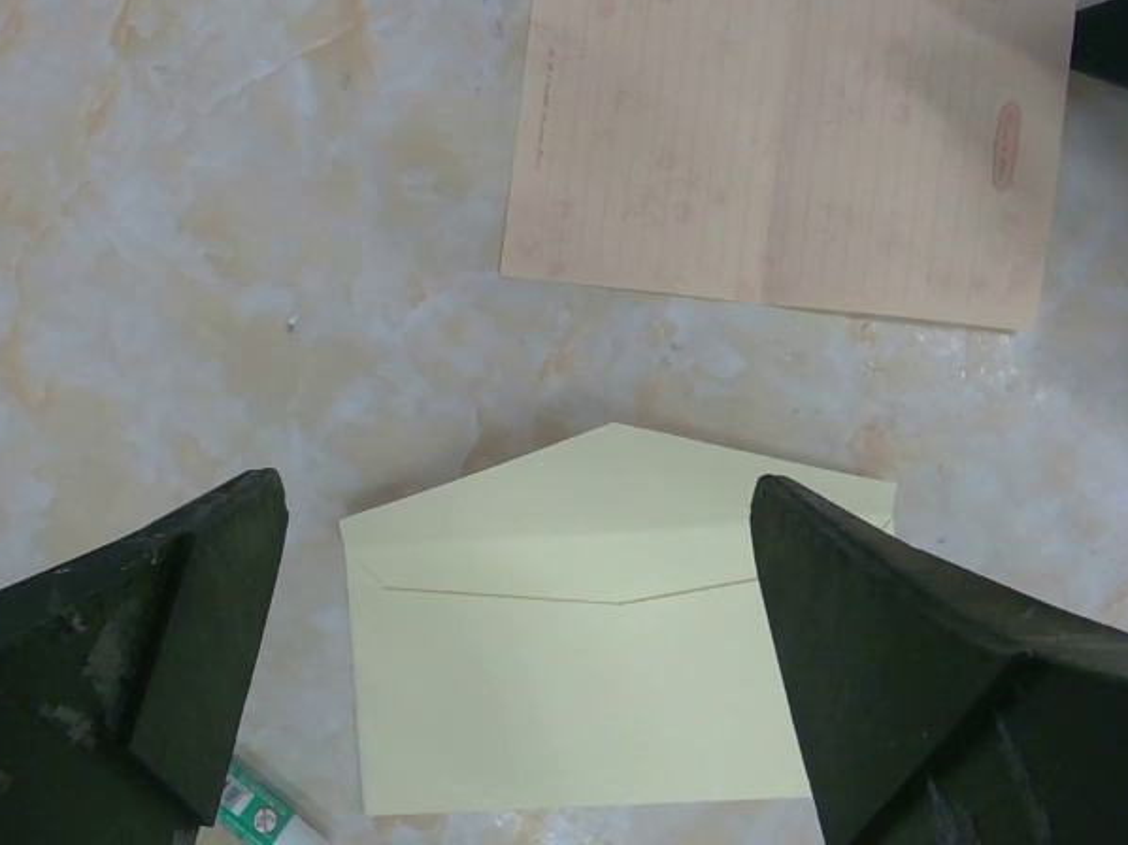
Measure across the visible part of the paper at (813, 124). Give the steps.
True size ≈ 21.3 cm
Endpoints: (522, 95), (1057, 150)
Size in pixels = √((1057 - 522)² + (150 - 95)²) = 538 px
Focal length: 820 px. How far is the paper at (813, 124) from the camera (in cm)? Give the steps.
Depth = focal length × true size / size in pixels = 820 × 21.3 / 538 = 32.5 cm
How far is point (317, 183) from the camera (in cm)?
33.6
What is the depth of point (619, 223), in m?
0.33
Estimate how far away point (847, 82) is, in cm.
32.3
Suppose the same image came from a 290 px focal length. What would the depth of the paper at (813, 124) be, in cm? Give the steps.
Depth = focal length × true size / size in pixels = 290 × 21.3 / 538 = 11.5 cm
